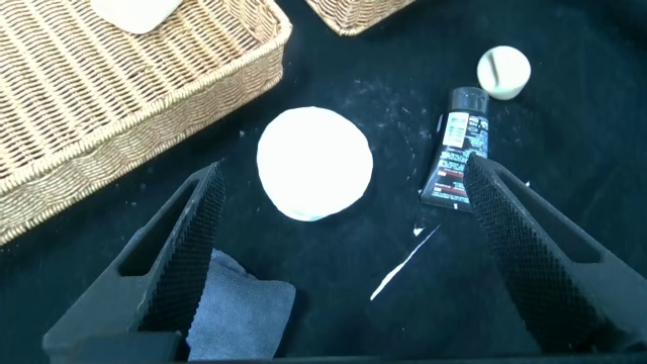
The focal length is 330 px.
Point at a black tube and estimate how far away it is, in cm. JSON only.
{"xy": [461, 130], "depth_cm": 33.5}
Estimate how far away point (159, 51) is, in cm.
33.1
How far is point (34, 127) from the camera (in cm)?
28.2
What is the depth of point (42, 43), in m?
0.308
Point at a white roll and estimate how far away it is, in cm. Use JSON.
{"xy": [313, 157], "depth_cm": 29.0}
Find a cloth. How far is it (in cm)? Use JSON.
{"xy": [241, 316], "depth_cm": 23.0}
